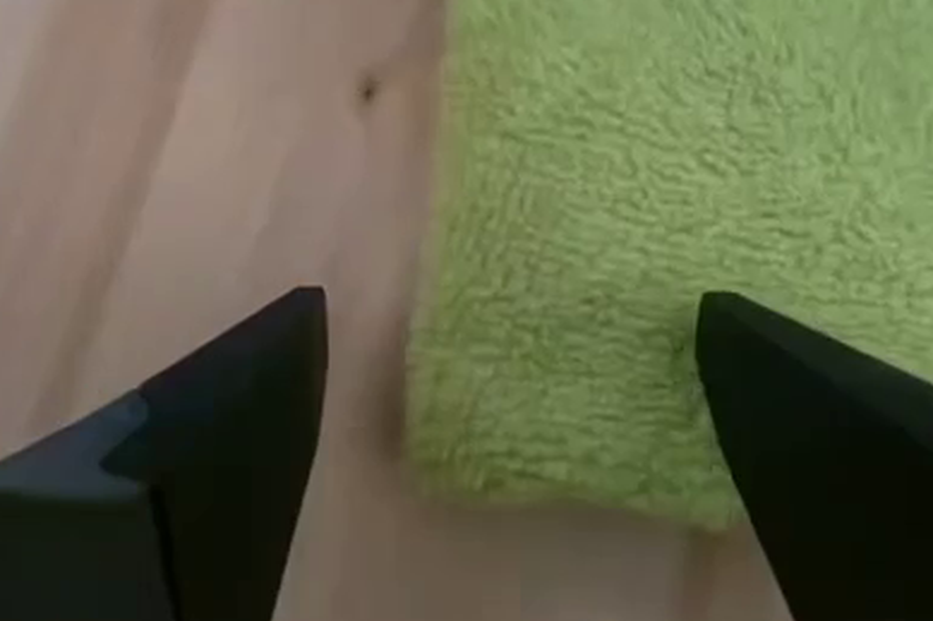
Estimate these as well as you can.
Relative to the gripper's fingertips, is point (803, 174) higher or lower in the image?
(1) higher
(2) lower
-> 1
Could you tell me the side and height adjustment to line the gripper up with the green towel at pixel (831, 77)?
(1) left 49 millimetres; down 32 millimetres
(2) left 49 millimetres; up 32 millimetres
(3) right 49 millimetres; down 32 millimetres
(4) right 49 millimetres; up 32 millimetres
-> 4
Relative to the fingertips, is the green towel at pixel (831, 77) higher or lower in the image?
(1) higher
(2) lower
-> 1
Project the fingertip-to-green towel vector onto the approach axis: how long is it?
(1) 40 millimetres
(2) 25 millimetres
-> 2
